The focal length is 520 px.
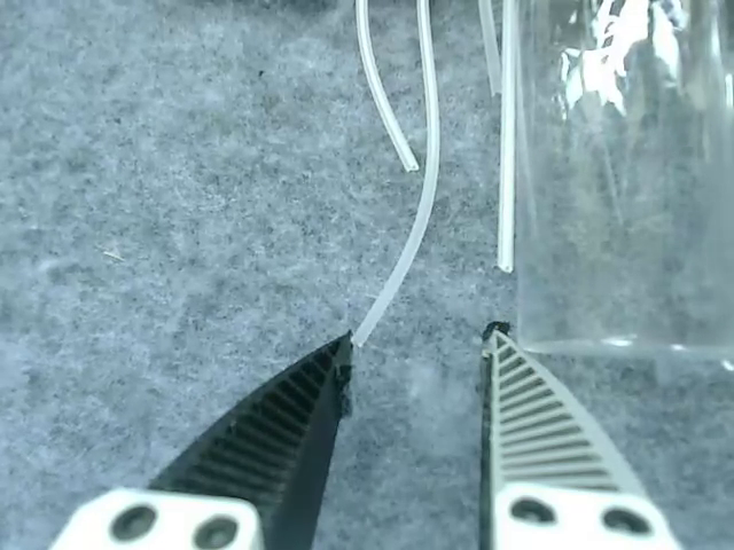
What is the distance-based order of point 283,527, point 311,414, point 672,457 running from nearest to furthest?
point 283,527 → point 311,414 → point 672,457

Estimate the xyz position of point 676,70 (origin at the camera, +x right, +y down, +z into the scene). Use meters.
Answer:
(0.078, -0.051, 0.131)

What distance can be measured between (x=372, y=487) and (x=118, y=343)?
7.8 centimetres

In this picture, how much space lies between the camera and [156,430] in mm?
138

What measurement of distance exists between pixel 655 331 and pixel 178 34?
0.148 m

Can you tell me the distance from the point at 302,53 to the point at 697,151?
0.105 metres

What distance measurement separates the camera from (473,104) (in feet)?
0.445

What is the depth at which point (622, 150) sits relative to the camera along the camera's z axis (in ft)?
0.430

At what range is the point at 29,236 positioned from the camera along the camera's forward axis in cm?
14.5

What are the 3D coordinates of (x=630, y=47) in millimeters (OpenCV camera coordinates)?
(67, -58, 132)

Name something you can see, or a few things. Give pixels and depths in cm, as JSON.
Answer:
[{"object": "bottle", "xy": [619, 172], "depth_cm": 13.1}]

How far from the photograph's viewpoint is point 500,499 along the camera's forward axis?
0.247 ft

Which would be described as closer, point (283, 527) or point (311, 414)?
point (283, 527)

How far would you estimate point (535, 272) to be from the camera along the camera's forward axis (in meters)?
0.132

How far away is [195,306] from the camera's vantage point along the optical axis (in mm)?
139

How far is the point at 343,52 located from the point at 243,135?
35 mm

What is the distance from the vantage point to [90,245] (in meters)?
0.143
